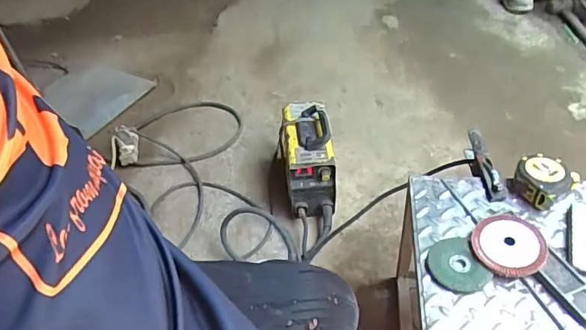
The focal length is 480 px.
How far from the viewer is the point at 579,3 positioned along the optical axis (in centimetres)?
172.2

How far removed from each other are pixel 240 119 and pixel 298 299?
38.78 inches

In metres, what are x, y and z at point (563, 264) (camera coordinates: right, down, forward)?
(0.362, 0.133, 0.629)

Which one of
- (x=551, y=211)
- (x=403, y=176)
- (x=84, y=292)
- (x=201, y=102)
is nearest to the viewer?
(x=84, y=292)

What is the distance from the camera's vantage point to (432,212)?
72.8 cm

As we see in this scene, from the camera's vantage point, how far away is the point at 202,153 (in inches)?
50.24

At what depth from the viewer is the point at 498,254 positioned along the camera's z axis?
645 mm

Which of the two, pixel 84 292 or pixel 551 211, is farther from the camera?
pixel 551 211

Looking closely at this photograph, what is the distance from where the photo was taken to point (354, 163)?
4.048 ft

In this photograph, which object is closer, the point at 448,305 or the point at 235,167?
the point at 448,305

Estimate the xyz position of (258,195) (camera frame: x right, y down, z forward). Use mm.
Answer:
(-84, 75, 1168)

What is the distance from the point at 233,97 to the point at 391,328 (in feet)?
2.683

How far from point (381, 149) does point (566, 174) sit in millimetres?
603

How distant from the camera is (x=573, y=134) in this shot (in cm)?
129.3

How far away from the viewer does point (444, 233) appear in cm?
69.6

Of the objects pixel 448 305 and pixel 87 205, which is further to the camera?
pixel 448 305

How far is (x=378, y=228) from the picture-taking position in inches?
42.11

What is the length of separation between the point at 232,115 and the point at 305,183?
0.407 metres

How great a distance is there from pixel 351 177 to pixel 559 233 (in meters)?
0.558

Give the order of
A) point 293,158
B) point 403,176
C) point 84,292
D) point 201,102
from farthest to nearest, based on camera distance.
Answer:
1. point 201,102
2. point 403,176
3. point 293,158
4. point 84,292

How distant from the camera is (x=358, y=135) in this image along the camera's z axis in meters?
1.344

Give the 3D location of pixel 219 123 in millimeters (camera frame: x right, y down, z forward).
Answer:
(-206, -116, 1339)

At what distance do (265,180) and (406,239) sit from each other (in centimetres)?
39.8
